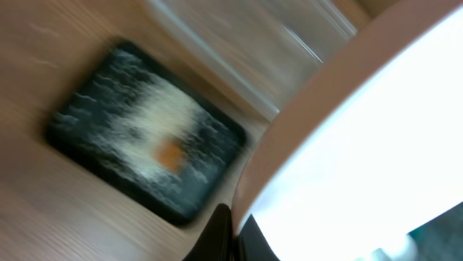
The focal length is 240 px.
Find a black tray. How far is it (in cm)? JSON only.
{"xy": [79, 120], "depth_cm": 35.4}
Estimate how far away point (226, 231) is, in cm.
7.0
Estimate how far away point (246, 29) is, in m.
0.426
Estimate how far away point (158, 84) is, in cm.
38.4
